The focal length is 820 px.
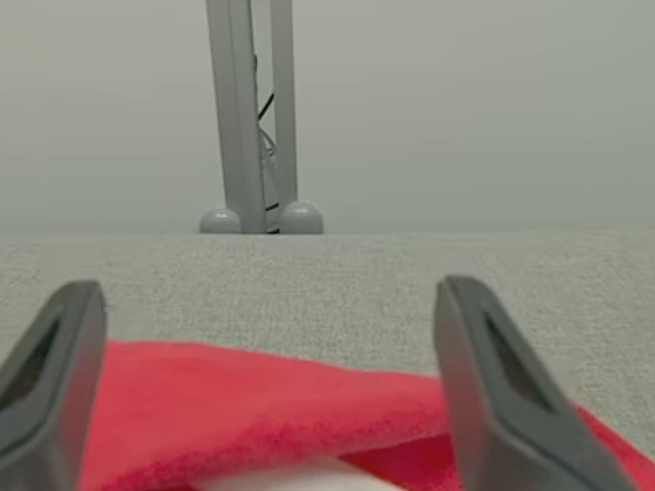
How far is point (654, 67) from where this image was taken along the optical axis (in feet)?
2.278

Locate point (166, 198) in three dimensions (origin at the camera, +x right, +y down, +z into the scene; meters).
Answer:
(-0.154, -0.046, 0.748)

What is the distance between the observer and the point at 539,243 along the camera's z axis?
0.438 metres

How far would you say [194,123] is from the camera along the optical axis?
2.342 ft

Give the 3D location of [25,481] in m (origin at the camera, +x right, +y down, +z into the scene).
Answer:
(-0.029, 0.023, 0.077)

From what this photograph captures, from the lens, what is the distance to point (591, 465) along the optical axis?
0.078 meters

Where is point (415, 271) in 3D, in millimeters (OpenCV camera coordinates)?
(40, 11, 403)

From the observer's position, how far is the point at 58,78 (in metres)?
0.690

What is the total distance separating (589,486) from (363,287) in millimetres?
310

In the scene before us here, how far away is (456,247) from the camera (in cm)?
43.1

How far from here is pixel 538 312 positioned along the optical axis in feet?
1.205

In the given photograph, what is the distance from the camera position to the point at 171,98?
70.2 centimetres

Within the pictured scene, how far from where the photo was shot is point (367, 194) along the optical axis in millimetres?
756
